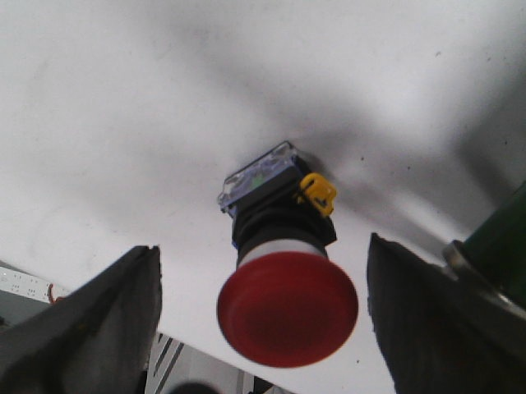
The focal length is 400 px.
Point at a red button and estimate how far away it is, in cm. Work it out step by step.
Pixel: (288, 307)
Endpoints: (218, 309), (357, 309)
Size in pixels = 357 - 218 = 139 px
True size ~ 3.7 cm
Distance = focal length * true size / size in pixels = 400 * 3.7 / 139 = 10.6 cm
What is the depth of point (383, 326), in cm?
11.2
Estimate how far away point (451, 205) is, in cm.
18.2
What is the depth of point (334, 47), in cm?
15.1
